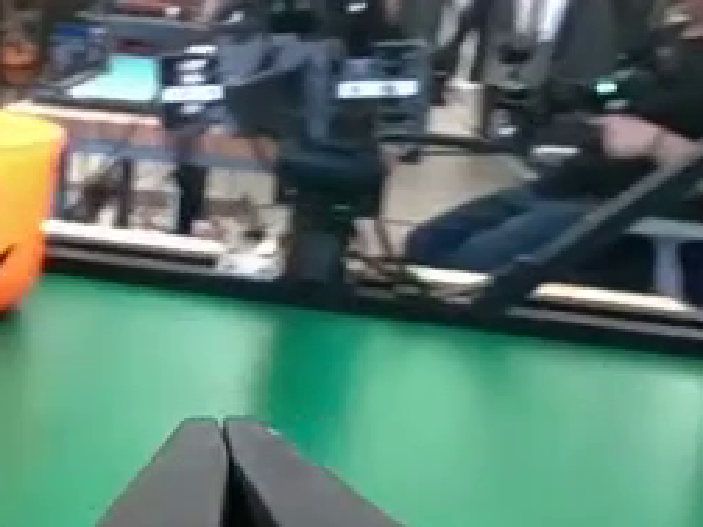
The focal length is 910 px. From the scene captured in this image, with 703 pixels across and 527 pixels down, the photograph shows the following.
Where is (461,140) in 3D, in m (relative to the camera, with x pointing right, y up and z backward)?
(0.218, 0.257, -2.019)

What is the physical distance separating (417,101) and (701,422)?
0.941 ft

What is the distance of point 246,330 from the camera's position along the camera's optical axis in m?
0.68

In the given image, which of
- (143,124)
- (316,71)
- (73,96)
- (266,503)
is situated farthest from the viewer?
(73,96)

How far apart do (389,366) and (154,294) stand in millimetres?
202

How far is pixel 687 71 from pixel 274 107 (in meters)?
1.73

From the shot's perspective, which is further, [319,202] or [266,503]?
[319,202]

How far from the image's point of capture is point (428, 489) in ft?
1.64

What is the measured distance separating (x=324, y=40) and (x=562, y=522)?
32.1 centimetres

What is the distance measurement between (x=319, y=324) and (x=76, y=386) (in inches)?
9.13

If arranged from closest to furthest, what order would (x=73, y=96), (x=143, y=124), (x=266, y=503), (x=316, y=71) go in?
(x=266, y=503) → (x=316, y=71) → (x=143, y=124) → (x=73, y=96)

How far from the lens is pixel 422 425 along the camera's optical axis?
1.891ft

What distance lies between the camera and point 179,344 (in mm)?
635

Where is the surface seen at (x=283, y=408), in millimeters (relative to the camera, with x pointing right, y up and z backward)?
(-43, -90, -563)

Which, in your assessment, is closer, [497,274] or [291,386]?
[291,386]

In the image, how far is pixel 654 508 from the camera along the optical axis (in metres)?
0.53

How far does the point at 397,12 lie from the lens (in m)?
0.67

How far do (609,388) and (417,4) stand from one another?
0.31 m

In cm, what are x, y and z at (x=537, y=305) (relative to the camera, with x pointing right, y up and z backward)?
(14.9, -3.6, -81.1)

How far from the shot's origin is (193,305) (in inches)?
28.30

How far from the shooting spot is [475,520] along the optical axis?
18.72 inches

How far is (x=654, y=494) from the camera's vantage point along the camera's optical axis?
54.1 cm

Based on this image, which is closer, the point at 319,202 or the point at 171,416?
the point at 171,416
